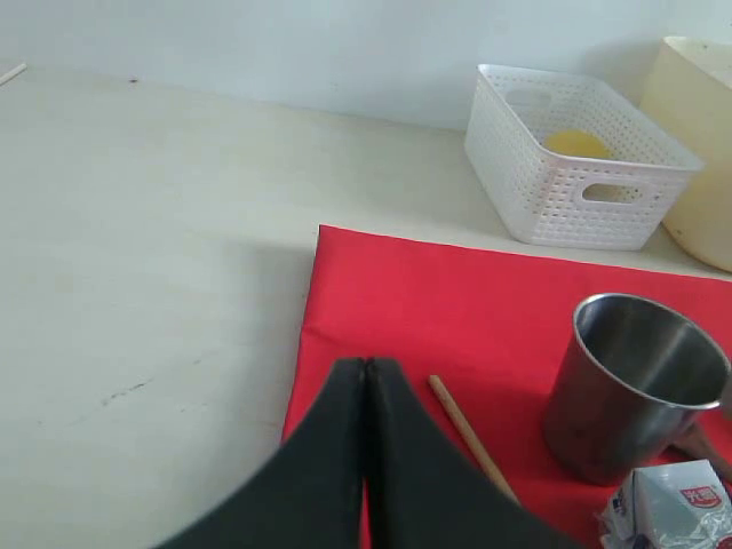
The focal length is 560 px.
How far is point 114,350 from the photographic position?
0.335 meters

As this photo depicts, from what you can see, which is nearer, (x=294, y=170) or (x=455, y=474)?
(x=455, y=474)

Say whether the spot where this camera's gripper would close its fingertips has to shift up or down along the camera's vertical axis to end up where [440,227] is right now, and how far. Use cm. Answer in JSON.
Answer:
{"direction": "up", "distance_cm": 5.1}

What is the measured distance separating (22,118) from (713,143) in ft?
2.072

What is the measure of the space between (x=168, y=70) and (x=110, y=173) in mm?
208

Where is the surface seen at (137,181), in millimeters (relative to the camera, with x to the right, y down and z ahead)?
(-194, -58, 485)

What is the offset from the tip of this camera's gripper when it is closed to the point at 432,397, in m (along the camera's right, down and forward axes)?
(0.039, 0.056, 0.214)

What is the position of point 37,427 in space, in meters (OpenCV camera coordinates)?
(-0.166, 0.091, 0.289)

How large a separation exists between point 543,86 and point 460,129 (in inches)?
4.11

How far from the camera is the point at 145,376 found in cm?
32.3

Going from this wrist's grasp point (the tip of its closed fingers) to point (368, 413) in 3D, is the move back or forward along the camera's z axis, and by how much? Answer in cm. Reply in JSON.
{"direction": "back", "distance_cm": 2.3}

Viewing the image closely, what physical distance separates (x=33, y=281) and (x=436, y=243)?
0.972 ft

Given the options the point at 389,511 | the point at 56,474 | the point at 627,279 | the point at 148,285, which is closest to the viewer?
the point at 389,511

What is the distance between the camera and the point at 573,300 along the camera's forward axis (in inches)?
16.44

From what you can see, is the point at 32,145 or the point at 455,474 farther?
the point at 32,145

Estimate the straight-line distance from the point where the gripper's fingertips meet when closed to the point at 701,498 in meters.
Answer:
0.203

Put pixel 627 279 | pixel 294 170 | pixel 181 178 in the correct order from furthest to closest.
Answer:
pixel 294 170
pixel 181 178
pixel 627 279

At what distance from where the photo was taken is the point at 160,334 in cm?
35.0

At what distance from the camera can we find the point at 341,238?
410 mm

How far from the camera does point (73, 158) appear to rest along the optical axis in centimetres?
50.1

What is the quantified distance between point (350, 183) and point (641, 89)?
36.1 centimetres

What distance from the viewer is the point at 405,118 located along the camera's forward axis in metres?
0.669

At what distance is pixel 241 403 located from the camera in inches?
12.48

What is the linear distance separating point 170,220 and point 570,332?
1.025 ft

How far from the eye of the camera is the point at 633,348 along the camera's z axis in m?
0.320

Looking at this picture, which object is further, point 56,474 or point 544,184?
point 544,184

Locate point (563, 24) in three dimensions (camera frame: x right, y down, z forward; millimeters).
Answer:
(211, -238, 601)
